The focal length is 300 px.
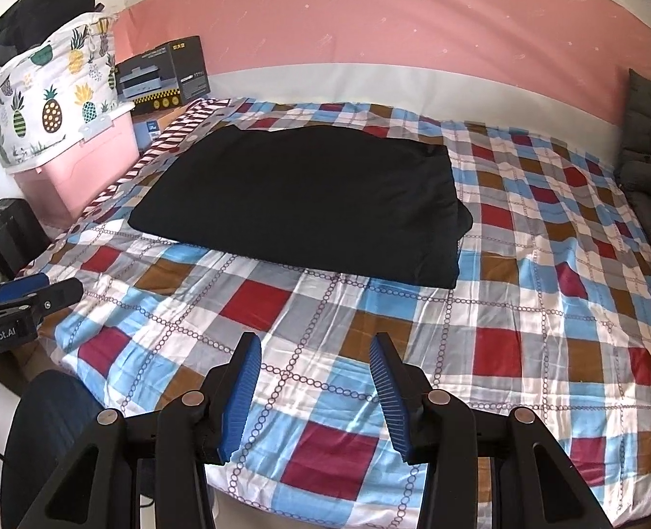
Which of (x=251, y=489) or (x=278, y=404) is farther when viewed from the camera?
(x=278, y=404)

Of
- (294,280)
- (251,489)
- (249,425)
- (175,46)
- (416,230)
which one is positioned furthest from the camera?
(175,46)

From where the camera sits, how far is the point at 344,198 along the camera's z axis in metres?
0.405

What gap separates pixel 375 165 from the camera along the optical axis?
445 mm

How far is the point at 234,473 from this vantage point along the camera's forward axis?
0.226m

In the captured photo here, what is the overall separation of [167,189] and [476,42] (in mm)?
897

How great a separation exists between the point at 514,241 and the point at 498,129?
1.743ft

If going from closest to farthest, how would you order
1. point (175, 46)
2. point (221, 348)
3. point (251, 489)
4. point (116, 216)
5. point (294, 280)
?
1. point (251, 489)
2. point (221, 348)
3. point (294, 280)
4. point (116, 216)
5. point (175, 46)

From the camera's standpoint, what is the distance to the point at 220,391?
0.080 meters

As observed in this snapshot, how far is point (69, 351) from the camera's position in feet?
0.951

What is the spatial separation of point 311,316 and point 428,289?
0.532 ft

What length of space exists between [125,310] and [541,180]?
931mm

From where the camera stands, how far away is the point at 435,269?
0.343 meters

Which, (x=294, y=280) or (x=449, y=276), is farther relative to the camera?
(x=294, y=280)

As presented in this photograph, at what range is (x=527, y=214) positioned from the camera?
1.705 feet

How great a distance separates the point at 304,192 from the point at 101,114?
0.759 m

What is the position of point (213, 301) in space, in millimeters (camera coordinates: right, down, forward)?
(-146, 48, 371)

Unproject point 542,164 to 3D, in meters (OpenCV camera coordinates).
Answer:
(0.621, -0.283, 0.652)

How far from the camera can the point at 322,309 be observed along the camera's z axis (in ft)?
1.202

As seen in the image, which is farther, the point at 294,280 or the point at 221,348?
the point at 294,280

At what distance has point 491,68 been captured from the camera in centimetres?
64.6

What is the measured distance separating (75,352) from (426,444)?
17.29 inches

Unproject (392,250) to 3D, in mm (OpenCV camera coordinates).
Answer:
(83, -18, 366)
